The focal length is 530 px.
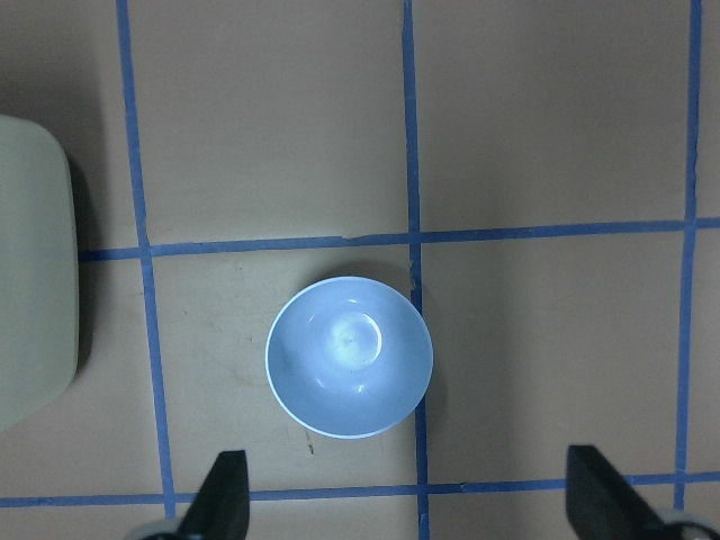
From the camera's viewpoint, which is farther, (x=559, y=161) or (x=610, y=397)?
(x=610, y=397)

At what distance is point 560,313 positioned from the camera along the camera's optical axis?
1.547 ft

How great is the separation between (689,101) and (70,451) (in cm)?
64.1

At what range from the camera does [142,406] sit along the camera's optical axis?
1.627ft

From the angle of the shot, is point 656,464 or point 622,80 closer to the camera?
point 622,80

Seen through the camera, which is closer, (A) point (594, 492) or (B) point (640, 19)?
(A) point (594, 492)

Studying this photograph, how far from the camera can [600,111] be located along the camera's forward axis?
436mm

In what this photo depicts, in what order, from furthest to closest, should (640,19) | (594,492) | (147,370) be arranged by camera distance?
(147,370) → (640,19) → (594,492)

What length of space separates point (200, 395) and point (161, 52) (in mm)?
303

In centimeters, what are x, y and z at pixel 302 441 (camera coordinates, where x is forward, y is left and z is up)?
(50.1, 6.4, -16.5)

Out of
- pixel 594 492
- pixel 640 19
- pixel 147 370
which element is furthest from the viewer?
pixel 147 370

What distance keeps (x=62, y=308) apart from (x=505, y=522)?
44.7 cm

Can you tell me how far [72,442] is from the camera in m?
0.505

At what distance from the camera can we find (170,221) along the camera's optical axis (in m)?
0.460

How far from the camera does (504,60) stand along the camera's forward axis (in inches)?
16.89

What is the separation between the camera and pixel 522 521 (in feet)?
1.690

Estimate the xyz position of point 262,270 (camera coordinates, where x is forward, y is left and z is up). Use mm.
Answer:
(469, 95, -2)

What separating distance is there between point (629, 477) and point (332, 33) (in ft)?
1.599

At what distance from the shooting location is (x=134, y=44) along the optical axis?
1.412 feet

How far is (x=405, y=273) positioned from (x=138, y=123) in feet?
0.856

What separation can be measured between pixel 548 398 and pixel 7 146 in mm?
488

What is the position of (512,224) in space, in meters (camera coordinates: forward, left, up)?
(0.457, -0.124, 0.038)

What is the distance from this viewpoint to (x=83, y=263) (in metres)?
0.467
